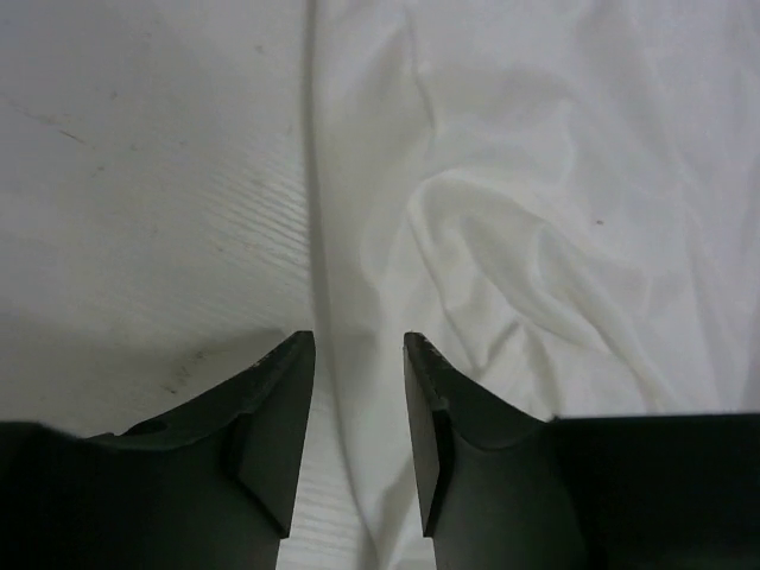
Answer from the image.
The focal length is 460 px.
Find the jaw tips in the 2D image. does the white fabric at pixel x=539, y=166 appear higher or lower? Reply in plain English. In the 2D image, the white fabric at pixel x=539, y=166 appears higher than the jaw tips.
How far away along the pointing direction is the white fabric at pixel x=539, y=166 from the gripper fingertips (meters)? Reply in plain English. The forward offset of the white fabric at pixel x=539, y=166 from the gripper's fingertips along the approach axis is 0.09 m.
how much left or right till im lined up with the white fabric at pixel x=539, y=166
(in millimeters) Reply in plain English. Seen from the wrist camera, the white fabric at pixel x=539, y=166 is offset from the fingertips by 81 mm to the right.
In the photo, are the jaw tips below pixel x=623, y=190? Yes.
